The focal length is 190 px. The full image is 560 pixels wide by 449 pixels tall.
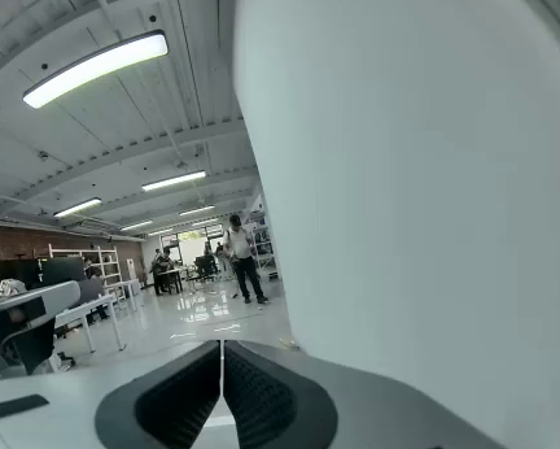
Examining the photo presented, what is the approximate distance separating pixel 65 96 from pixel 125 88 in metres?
0.68

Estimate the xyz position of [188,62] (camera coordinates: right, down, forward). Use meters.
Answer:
(-0.839, -1.731, 1.598)

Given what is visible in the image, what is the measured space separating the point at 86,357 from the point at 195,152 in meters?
3.83

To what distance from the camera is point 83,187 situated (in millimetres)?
2656

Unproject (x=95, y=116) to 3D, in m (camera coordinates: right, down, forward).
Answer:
(-2.126, -1.413, 1.552)

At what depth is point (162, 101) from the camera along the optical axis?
6.395 feet

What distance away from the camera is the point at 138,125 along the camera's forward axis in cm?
209.0

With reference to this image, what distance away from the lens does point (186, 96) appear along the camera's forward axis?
6.701 ft

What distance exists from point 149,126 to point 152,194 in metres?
2.15

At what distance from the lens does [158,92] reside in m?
1.79

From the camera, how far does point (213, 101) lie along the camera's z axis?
2.33 meters

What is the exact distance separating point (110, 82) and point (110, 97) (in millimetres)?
240

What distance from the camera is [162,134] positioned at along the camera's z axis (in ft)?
8.22

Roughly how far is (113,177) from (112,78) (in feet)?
7.58

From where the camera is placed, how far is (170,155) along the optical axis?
120.63 inches

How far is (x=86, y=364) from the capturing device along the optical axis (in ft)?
4.26

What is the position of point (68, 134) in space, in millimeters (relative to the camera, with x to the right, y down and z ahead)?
(-2639, -1291, 1499)
